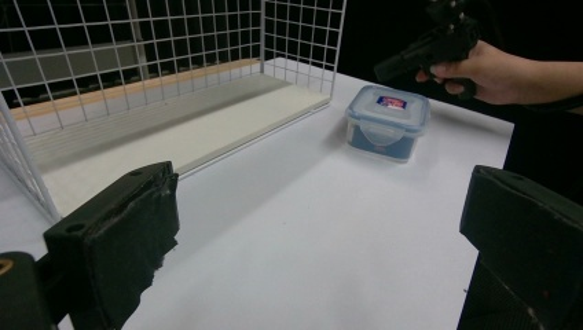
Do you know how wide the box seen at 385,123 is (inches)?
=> approximately 3.5 in
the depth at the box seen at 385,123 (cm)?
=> approximately 34.1 cm
